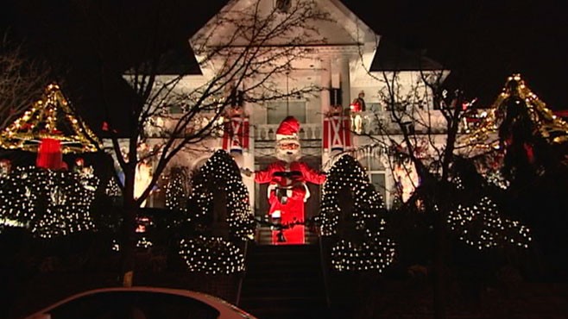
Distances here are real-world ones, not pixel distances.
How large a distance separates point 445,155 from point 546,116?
6343 millimetres

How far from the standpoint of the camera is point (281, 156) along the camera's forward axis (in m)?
17.6

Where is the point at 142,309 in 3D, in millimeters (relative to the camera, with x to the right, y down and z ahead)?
(-1376, 1460, 4758)

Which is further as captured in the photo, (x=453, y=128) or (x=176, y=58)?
(x=176, y=58)

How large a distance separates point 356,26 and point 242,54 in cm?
1068

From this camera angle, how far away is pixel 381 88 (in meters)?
20.4

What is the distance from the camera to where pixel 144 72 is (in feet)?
29.9

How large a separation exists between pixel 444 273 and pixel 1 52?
53.6 feet

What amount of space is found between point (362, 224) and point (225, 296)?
3.42 meters

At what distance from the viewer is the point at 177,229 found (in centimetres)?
1154

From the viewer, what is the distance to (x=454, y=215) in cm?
1063

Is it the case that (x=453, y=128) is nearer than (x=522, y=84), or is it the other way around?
(x=453, y=128)

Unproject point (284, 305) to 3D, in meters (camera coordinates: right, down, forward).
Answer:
(0.01, 3.26, 10.94)

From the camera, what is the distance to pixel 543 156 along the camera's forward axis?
41.4ft

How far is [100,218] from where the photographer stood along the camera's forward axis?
476 inches

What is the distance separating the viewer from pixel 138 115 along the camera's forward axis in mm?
9180

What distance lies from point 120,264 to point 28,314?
11.5 feet

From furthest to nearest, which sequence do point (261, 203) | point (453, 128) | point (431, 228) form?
point (261, 203), point (431, 228), point (453, 128)

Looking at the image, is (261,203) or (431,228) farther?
(261,203)

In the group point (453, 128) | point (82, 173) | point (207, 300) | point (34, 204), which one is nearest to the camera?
point (207, 300)

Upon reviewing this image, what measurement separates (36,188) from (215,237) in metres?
6.09

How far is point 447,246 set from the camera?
29.4 feet

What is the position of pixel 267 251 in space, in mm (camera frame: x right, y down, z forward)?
(-458, 2499, 13344)
